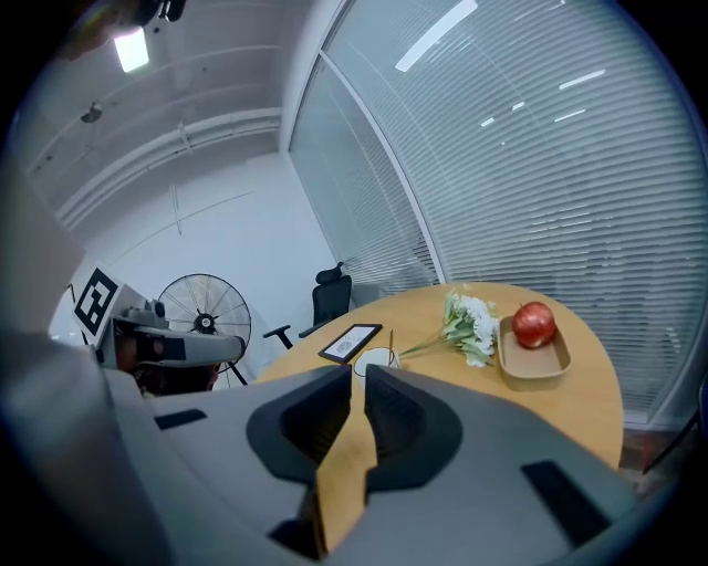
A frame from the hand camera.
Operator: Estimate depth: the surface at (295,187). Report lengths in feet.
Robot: Roughly 5.1 ft.
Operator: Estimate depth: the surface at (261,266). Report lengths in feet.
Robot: Roughly 4.8 ft.
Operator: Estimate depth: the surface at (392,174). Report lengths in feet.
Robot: Roughly 2.4 ft.
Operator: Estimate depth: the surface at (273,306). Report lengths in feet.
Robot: Roughly 4.9 ft.
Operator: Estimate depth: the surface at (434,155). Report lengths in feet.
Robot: Roughly 1.7 ft.
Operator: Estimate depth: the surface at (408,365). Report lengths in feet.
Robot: Roughly 1.2 ft.
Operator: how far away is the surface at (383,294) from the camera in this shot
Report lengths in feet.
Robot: 4.1 ft from the camera.
